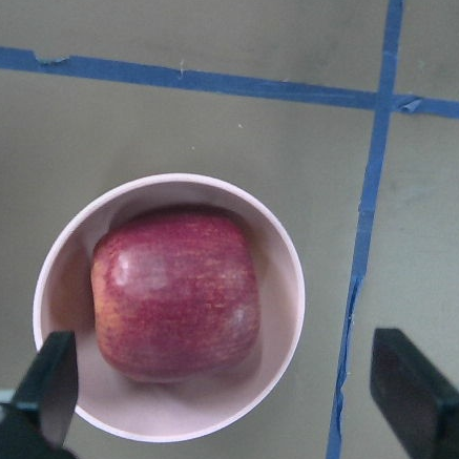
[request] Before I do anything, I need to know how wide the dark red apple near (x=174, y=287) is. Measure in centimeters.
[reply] ~7.1cm.
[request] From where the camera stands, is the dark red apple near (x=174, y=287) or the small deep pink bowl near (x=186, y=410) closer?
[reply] The dark red apple.
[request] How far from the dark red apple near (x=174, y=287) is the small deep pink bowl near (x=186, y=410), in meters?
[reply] ~0.075m.
